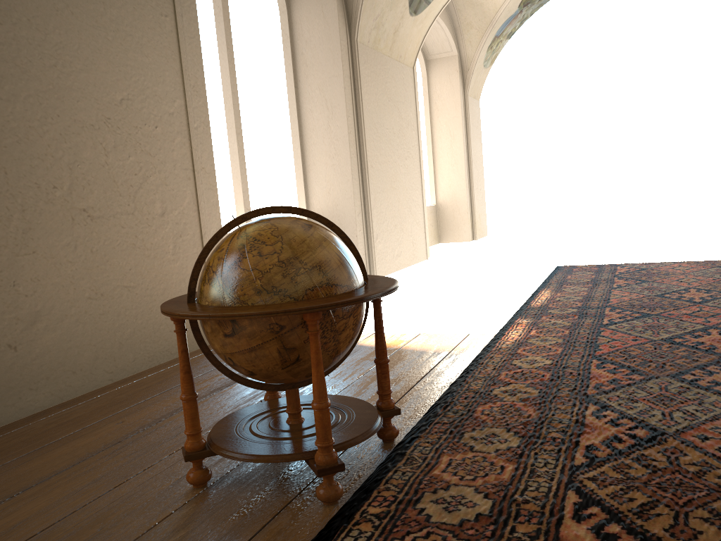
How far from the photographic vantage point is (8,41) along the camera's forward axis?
4789mm

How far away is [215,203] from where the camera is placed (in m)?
7.22

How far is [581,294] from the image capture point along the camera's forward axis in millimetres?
7892

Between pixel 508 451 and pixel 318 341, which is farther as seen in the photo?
pixel 508 451

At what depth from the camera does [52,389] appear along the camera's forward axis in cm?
506

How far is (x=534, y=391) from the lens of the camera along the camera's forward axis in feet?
14.2

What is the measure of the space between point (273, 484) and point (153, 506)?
608 mm

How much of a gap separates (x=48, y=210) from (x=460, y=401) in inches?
142

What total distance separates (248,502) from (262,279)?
111 centimetres

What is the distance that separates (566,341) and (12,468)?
4400mm

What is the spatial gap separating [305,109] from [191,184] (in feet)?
15.4

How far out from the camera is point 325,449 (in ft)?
9.70

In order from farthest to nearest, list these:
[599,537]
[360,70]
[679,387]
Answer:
[360,70]
[679,387]
[599,537]

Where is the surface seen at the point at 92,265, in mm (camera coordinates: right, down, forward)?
(-2345, -156, 5465)

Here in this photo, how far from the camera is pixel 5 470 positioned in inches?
149

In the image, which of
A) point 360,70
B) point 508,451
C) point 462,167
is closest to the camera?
point 508,451

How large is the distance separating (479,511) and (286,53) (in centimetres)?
960

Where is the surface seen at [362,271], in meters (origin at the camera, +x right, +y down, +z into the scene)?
(0.01, -0.07, 3.56)

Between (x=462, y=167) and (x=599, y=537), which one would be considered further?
(x=462, y=167)

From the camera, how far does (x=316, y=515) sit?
9.52 feet

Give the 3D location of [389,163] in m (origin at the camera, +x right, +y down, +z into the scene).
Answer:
(0.57, -2.31, 12.12)

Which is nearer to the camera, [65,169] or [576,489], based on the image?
[576,489]

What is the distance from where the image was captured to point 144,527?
2938 millimetres
